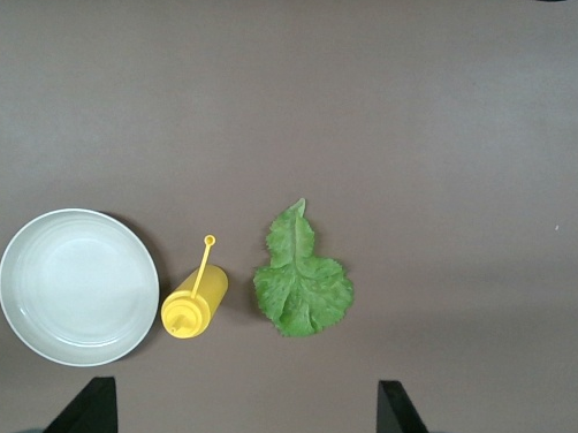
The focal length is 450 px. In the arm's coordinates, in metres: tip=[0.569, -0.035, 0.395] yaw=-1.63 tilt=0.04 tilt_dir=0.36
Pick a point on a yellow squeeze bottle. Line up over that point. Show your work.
Yellow squeeze bottle: pixel (195, 304)
Going straight down, the gripper lands at: (274, 253)
Gap right in the image ≈ -0.071 m
Gap up in the image ≈ -0.030 m
Image right, in the arm's axes = (cos(yaw), sin(yaw)) = (cos(-1.63), sin(-1.63)) = (-0.059, -0.998)
Image up, in the arm's axes = (-sin(yaw), cos(yaw)) = (0.998, -0.059)
Move = gap right × image right + gap up × image up = -0.071 × (-0.059, -0.998) + (-0.030) × (0.998, -0.059) = (-0.026, 0.073) m
Goal = tip + move = (0.569, -0.035) + (-0.026, 0.073) = (0.543, 0.038) m
Length of the move = √((-0.026)² + 0.073²) = 0.077 m
Lined up to begin with (within 0.02 m)? 0.077 ≥ 0.02, so no
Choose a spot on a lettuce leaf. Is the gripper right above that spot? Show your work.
Lettuce leaf: pixel (303, 275)
Going straight down, the gripper lands at: (274, 253)
Gap right in the image ≈ 0.036 m
Gap up in the image ≈ -0.028 m
Image right, in the arm's axes = (cos(yaw), sin(yaw)) = (cos(-1.63), sin(-1.63)) = (-0.059, -0.998)
Image up, in the arm's axes = (-sin(yaw), cos(yaw)) = (0.998, -0.059)
Move = gap right × image right + gap up × image up = 0.036 × (-0.059, -0.998) + (-0.028) × (0.998, -0.059) = (-0.030, -0.034) m
Goal = tip + move = (0.569, -0.035) + (-0.030, -0.034) = (0.539, -0.069) m
Length of the move = √((-0.030)² + (-0.034)²) = 0.045 m
Lined up (within 0.02 m)? 0.045 ≥ 0.02, so no
